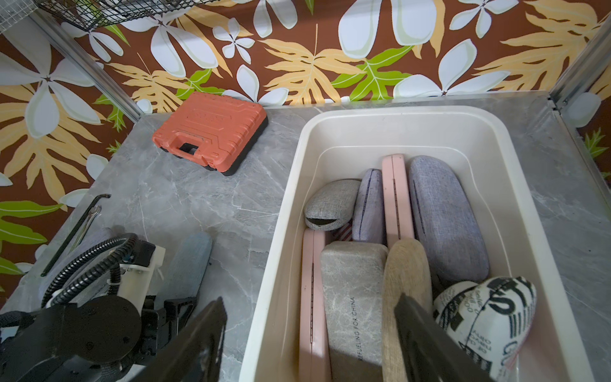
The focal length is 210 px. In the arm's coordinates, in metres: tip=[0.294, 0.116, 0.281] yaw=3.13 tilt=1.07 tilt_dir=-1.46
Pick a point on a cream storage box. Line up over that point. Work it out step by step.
Cream storage box: at (396, 122)
Going straight down, the gripper lands at: (337, 331)
Gap right in the image ≈ 0.097 m
Gap up in the image ≈ 0.213 m
Image right, in the arm's axes = (cos(yaw), sin(yaw)) = (cos(3.13), sin(3.13)) = (-1.000, 0.012)
Image up, in the arm's axes = (-sin(yaw), cos(yaw)) = (-0.012, -1.000)
Move = gap right · image right + gap up · image up = 0.097 · (-1.000, 0.012) + 0.213 · (-0.012, -1.000) = (-0.100, -0.212) m
Target = tip + move = (0.294, 0.116) + (-0.100, -0.212) = (0.194, -0.096) m
Length of the move = √((-0.100)² + (-0.212)²) = 0.234 m
Lined up already (within 0.02 m)? 0.234 ≥ 0.02, so no
